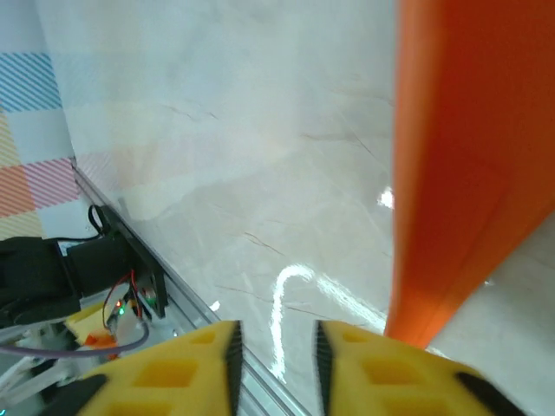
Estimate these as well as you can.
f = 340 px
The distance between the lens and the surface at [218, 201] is 21.0 cm.
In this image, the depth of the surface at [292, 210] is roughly 15.6 cm.
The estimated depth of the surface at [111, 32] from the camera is 27.7 cm.
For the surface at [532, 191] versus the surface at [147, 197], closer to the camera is the surface at [532, 191].
